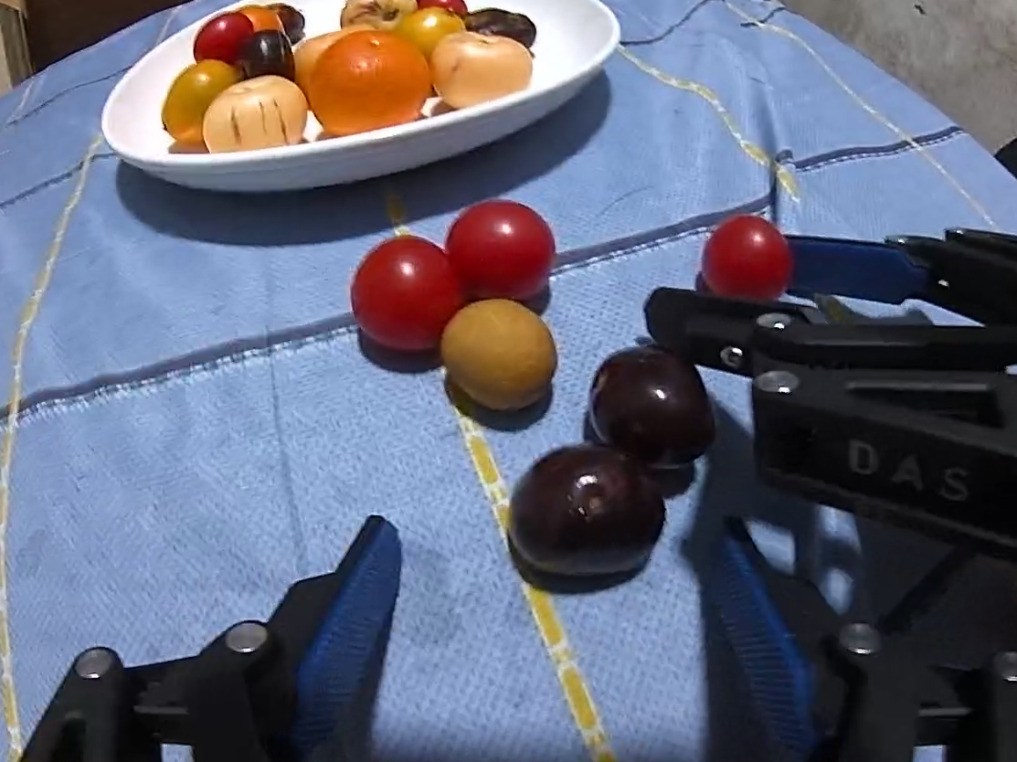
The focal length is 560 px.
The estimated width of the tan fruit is 0.03 metres.
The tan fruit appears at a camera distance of 0.13 metres.
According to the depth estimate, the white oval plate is 0.25 metres from the camera.
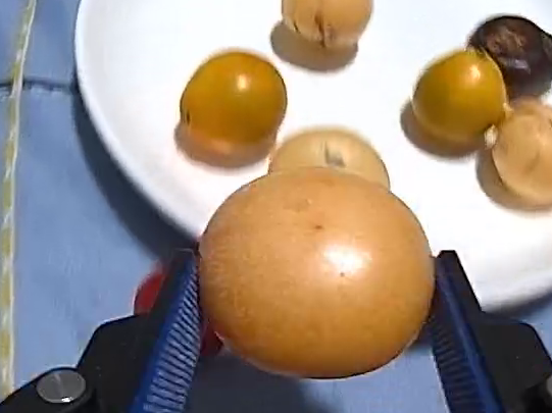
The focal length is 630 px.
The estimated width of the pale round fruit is 0.04 metres.
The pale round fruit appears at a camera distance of 0.10 metres.
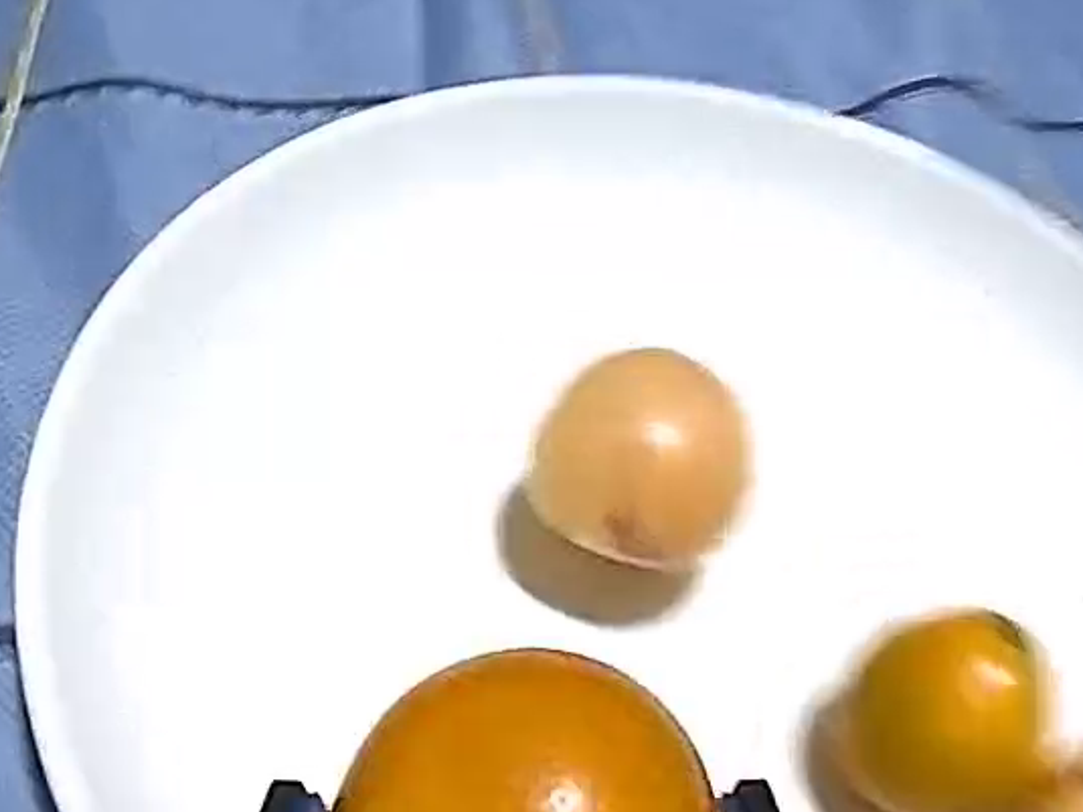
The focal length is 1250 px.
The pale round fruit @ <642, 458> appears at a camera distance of 0.20 metres.
